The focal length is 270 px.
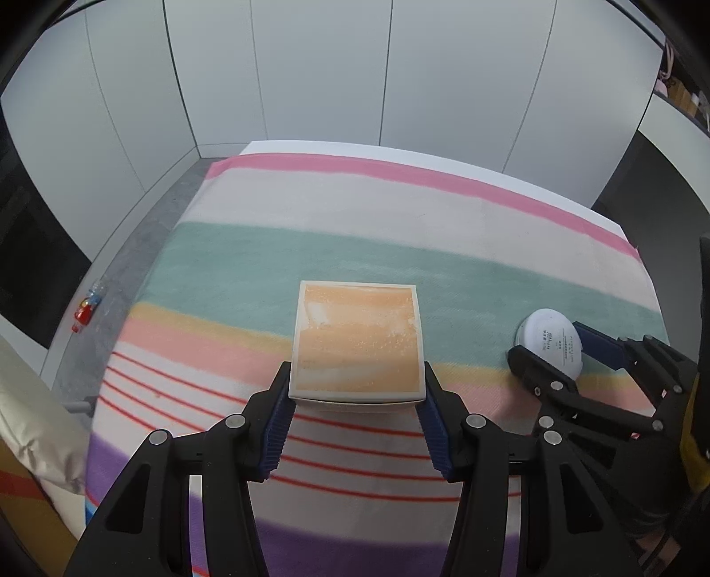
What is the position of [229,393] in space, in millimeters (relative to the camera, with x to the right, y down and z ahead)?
(-69, 52, 136)

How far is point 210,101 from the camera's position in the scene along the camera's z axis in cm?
80.9

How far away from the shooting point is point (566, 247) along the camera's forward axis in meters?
0.209

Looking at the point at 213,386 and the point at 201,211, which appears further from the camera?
the point at 201,211

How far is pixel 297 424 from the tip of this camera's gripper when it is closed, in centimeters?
4.2

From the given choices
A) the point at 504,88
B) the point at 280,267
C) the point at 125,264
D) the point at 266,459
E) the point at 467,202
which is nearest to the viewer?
the point at 266,459

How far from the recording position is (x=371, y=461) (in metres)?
0.122

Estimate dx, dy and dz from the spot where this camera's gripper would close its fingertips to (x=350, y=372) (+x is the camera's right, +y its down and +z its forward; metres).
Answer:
(-0.001, -0.009, -0.035)

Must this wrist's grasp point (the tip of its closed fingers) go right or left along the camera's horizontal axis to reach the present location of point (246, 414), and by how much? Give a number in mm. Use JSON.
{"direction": "left", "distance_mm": 34}

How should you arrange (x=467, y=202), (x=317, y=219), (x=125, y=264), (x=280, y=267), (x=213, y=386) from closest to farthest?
(x=213, y=386)
(x=280, y=267)
(x=317, y=219)
(x=467, y=202)
(x=125, y=264)

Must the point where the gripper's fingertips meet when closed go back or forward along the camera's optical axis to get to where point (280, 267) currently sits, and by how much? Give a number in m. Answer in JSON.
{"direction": "forward", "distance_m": 0.050}

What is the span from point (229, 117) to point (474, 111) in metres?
0.956

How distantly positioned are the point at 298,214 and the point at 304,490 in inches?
7.54

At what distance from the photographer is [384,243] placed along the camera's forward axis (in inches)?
7.68

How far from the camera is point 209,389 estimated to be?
0.136 m

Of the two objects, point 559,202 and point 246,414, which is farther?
point 559,202

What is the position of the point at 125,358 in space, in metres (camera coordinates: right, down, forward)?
(-0.160, 0.041, 0.139)

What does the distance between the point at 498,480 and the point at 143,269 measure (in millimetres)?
1043

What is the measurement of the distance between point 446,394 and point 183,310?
0.550ft

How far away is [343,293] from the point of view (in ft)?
0.363

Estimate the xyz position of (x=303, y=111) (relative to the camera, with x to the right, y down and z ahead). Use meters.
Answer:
(-0.184, -0.702, 0.825)

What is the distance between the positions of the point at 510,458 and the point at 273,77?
1.117 meters

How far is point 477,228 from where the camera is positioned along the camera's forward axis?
0.209m

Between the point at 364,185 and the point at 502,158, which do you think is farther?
the point at 502,158

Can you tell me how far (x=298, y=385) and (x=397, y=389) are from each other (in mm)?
35

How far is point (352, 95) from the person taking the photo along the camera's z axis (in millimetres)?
735

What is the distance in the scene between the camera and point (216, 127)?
0.925 m
